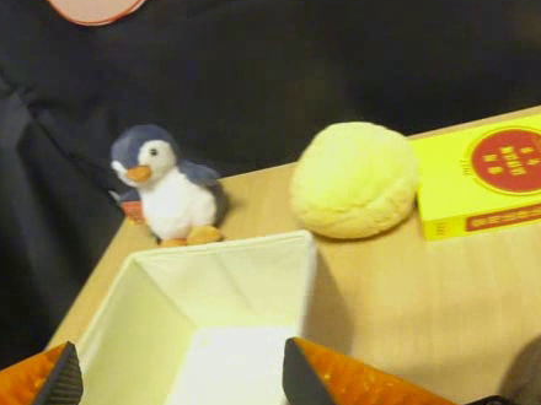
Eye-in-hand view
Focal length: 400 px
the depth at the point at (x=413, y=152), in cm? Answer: 47.3
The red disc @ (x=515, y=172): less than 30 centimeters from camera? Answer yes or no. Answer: no
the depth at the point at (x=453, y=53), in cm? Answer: 56.9
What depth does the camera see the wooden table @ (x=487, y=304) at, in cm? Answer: 35.8
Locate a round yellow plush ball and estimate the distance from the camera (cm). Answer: (x=354, y=179), 44.1 centimeters
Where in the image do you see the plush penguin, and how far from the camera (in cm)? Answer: (x=167, y=187), 58.5 centimeters
